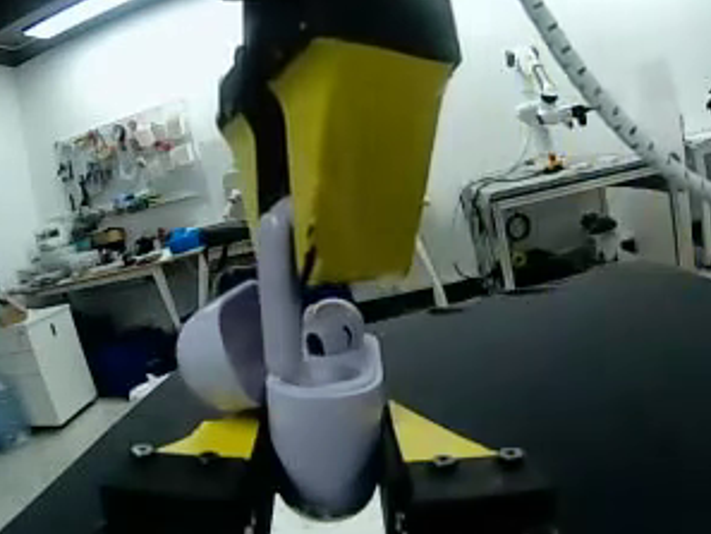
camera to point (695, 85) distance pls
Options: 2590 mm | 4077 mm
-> 2590 mm
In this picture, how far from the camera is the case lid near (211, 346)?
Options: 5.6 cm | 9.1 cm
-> 9.1 cm
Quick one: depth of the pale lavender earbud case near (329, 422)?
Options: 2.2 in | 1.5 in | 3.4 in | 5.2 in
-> 3.4 in
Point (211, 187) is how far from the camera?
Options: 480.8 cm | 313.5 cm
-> 313.5 cm
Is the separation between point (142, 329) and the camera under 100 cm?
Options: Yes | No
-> No
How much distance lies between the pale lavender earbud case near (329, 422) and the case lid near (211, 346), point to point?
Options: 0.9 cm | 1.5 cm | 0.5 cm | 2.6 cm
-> 2.6 cm
